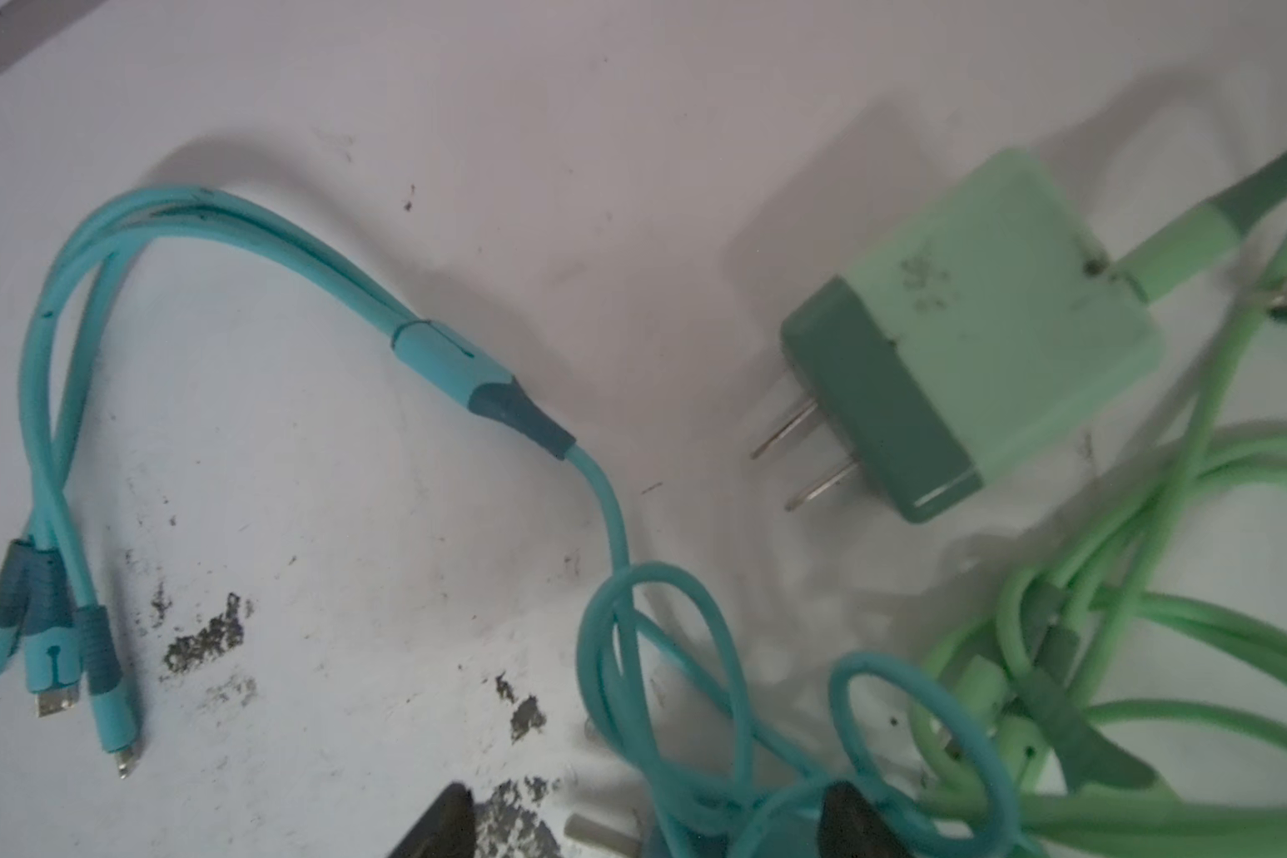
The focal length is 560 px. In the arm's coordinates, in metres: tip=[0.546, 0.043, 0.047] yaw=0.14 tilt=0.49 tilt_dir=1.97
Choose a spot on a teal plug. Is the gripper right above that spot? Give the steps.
Teal plug: pixel (51, 657)
Spot straight below the gripper: (648, 798)
Offset right in the image ~ -0.144 m
Offset up in the image ~ 0.014 m
Image right, in the arm's axes = (cos(yaw), sin(yaw)) = (cos(0.14), sin(0.14)) = (0.990, 0.140)
Image up, in the arm's axes = (-sin(yaw), cos(yaw)) = (-0.140, 0.990)
Move = offset right * image right + offset up * image up = -0.144 * (0.990, 0.140) + 0.014 * (-0.140, 0.990) = (-0.145, -0.006) m
Target = tip + move = (0.546, 0.043) + (-0.145, -0.006) = (0.401, 0.037) m
Distance to move = sqrt((-0.145)**2 + (-0.006)**2) = 0.145 m
Lined up (within 0.02 m)? 0.145 >= 0.02, so no
